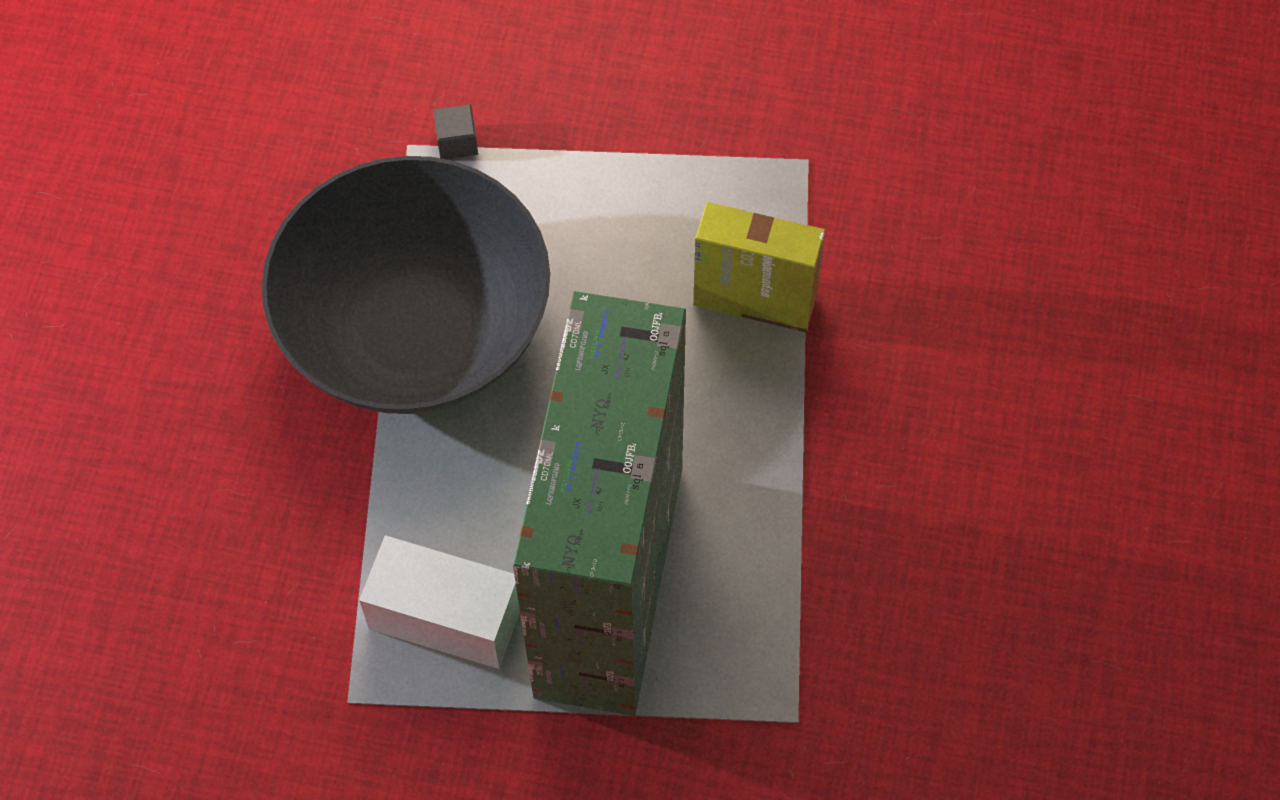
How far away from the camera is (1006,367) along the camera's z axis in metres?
1.443

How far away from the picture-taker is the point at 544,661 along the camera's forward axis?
50.50 inches

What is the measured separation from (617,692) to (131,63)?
1.866 feet

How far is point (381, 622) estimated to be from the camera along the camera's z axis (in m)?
1.348

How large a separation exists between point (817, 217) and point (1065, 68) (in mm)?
206

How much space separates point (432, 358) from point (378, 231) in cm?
9.2

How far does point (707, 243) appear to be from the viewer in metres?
1.385

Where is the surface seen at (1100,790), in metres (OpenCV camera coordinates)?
(0.267, 0.226, 1.324)

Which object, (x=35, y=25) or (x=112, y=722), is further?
(x=35, y=25)

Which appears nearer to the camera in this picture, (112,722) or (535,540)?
(535,540)

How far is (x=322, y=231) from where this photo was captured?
4.744 ft

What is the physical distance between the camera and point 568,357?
120.6 cm

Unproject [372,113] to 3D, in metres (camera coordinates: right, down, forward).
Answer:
(-0.179, -0.192, 1.529)

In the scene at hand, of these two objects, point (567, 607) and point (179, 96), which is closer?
point (567, 607)

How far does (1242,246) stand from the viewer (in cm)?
148.0

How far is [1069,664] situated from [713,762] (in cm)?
22.1

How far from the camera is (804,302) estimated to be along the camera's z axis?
4.650ft

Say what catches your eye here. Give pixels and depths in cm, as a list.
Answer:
- block (441, 601): 132.3 cm
